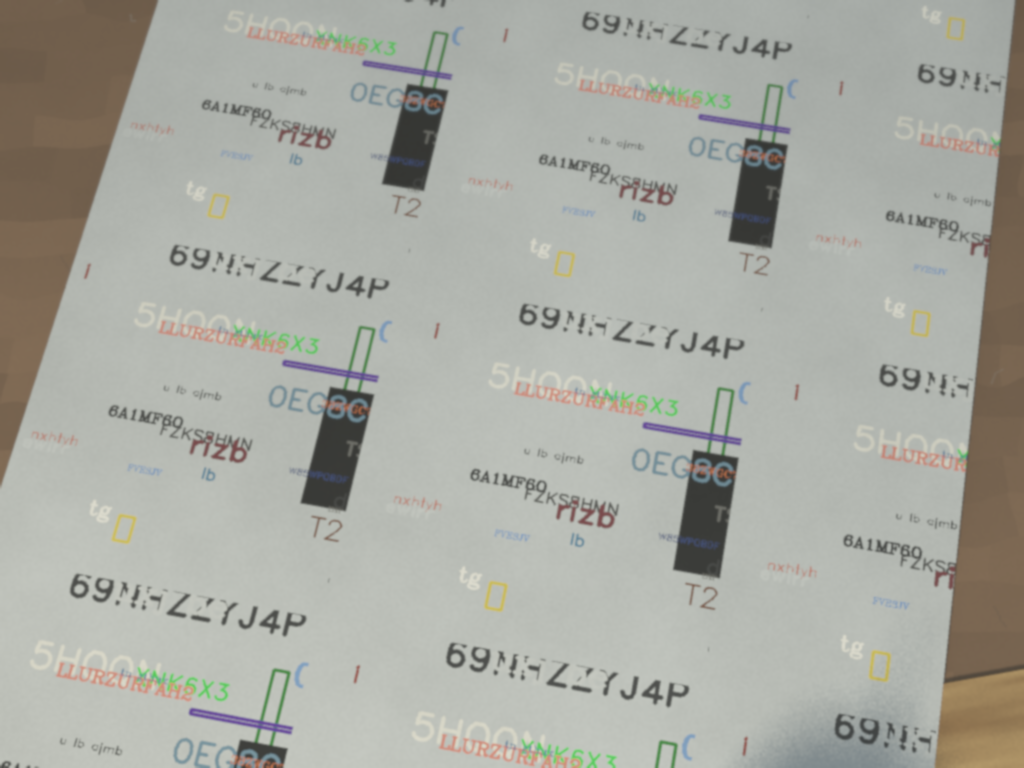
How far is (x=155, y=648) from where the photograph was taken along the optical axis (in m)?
0.435

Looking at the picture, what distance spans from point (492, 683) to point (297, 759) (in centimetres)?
4.4

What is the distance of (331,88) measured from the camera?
496mm

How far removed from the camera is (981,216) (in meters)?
0.480

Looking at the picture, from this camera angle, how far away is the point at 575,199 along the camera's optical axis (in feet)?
1.582

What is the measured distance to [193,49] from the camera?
501mm

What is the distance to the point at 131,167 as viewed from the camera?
1.595 feet

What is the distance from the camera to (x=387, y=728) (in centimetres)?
42.7

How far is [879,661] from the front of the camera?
1.421 feet

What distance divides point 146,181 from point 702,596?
6.53 inches

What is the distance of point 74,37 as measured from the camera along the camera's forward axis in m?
0.504

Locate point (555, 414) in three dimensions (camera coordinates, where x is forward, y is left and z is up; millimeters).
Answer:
(458, -10, -7)

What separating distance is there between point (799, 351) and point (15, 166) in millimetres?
192

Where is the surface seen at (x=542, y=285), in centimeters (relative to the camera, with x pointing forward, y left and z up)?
(47.2, -0.7, 2.3)

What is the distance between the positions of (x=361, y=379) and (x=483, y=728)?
3.39 inches

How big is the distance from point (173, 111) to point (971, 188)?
0.193 meters

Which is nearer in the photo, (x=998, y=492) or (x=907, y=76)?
(x=998, y=492)

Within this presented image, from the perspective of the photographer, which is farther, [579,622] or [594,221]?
[594,221]

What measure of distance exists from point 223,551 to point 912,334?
164 mm

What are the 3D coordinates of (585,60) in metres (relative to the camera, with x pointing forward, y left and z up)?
(0.499, -0.018, 0.080)
